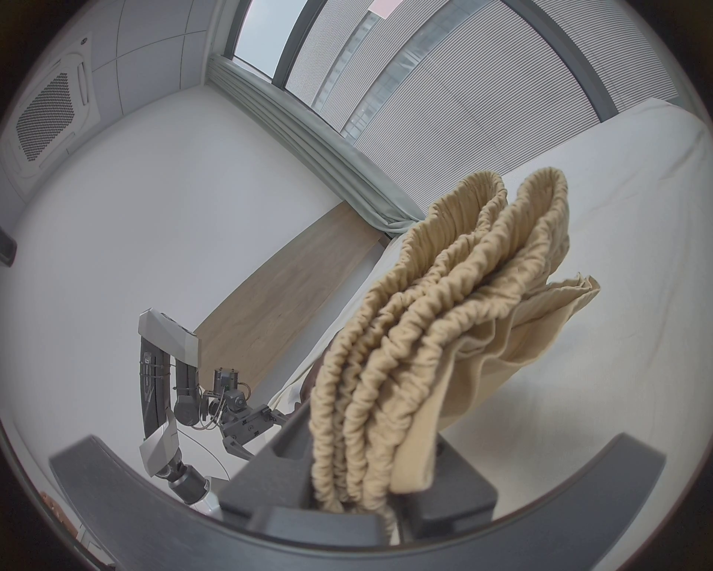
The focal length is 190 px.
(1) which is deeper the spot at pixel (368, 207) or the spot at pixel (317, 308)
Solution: The spot at pixel (368, 207)
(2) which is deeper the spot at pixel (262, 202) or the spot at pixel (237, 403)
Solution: The spot at pixel (262, 202)
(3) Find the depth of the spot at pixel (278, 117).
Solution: 106.7 cm
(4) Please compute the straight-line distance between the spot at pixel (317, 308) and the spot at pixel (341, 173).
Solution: 90.8 cm
